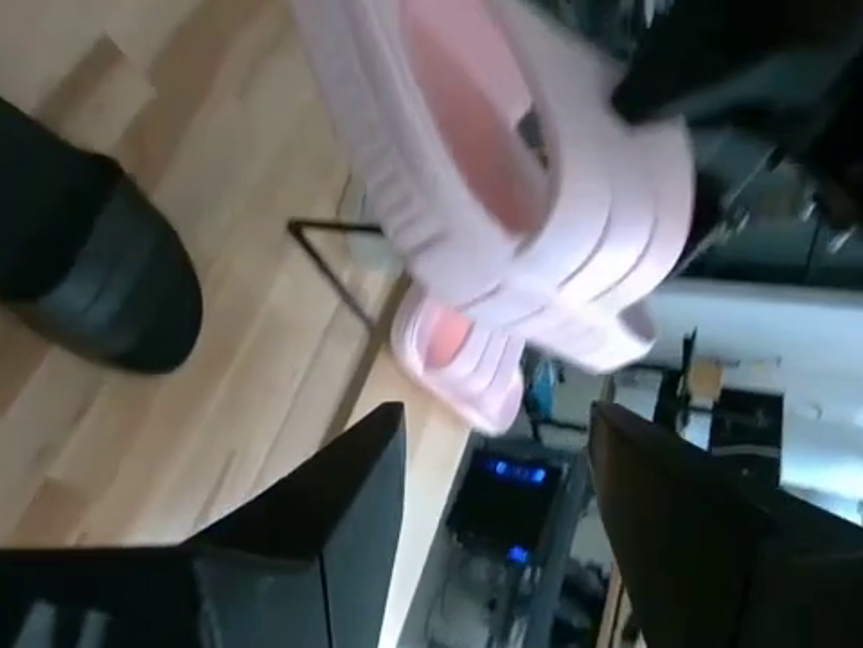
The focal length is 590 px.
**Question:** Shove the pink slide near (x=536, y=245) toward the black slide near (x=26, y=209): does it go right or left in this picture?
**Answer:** left

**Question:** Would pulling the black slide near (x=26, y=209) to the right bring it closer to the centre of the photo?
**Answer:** yes

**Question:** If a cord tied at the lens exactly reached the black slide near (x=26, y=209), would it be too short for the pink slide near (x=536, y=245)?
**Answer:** no

